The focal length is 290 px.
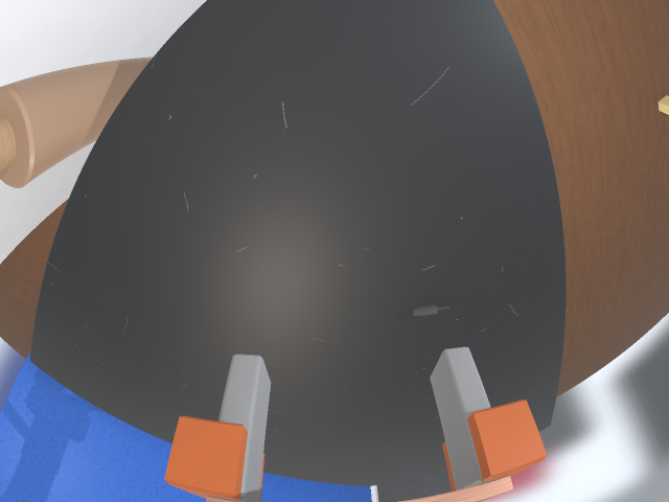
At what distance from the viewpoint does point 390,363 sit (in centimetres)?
30.8

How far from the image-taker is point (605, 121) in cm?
77.1

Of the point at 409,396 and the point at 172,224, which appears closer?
the point at 172,224

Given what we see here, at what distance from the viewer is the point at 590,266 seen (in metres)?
1.29

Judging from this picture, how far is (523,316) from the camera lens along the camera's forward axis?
27.7 centimetres

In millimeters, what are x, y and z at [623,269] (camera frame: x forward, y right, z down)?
(1355, 2148, 136)

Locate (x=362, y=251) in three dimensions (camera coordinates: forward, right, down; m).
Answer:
(0.210, 0.020, 0.000)

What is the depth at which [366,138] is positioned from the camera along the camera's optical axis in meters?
0.16

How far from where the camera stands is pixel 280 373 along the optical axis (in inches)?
12.29

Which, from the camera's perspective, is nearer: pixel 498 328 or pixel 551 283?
pixel 551 283

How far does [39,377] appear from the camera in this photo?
14.30 inches

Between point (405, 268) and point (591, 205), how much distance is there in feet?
4.94

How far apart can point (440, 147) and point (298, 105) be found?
0.296ft

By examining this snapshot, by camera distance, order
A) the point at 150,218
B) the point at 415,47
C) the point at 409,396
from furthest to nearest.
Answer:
1. the point at 409,396
2. the point at 150,218
3. the point at 415,47

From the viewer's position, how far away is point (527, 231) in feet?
0.67

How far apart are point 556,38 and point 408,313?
1155 mm

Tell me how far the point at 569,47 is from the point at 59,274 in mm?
1467
